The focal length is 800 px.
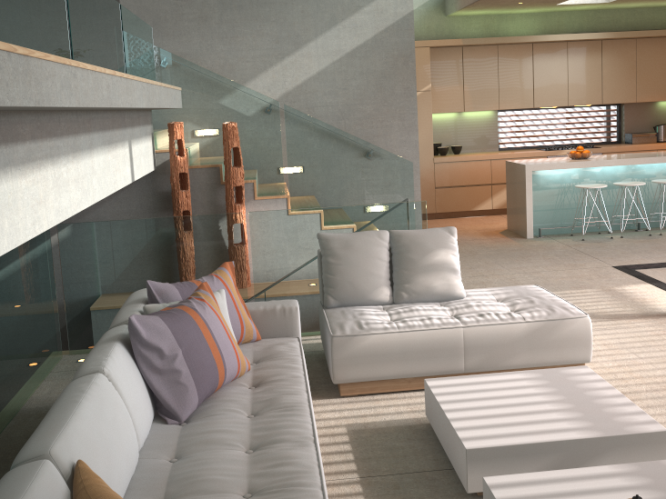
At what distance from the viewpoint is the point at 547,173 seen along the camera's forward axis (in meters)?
9.78

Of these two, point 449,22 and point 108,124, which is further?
point 449,22

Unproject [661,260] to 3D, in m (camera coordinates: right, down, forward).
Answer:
(3.33, 0.11, 8.10)

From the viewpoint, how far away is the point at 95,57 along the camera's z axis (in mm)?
4828

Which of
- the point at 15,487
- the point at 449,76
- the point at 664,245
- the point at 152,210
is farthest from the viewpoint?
the point at 449,76

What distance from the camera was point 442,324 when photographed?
4.79 metres

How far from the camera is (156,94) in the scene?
19.3 ft

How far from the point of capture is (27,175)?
11.9 feet

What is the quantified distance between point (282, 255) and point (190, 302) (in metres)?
2.17

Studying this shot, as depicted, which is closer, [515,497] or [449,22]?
[515,497]

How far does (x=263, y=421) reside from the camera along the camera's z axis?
3477 mm

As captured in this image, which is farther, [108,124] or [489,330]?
[108,124]

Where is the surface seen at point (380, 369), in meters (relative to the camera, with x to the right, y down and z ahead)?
(0.28, 0.70, 4.76)

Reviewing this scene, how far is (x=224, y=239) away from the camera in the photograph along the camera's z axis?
5.95 meters

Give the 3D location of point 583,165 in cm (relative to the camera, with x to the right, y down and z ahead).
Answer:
(303, -101, 963)

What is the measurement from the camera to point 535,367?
4.89 meters

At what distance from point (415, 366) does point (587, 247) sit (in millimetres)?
4866

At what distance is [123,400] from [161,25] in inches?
261

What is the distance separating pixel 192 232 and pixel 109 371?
280 cm

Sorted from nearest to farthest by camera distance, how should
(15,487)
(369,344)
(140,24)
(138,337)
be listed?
(15,487) < (138,337) < (369,344) < (140,24)

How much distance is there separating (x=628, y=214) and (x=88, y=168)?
22.2ft

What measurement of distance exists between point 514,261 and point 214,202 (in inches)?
125

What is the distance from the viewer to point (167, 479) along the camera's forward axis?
3.02 metres
